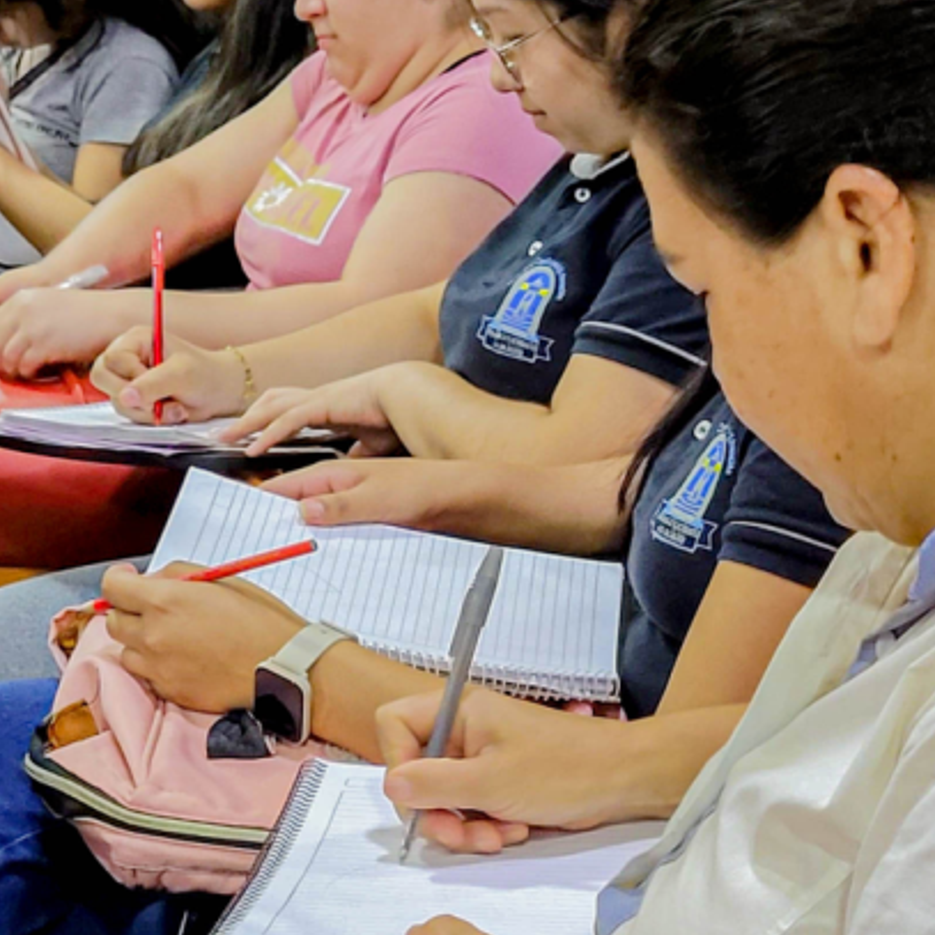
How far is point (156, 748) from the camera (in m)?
1.41
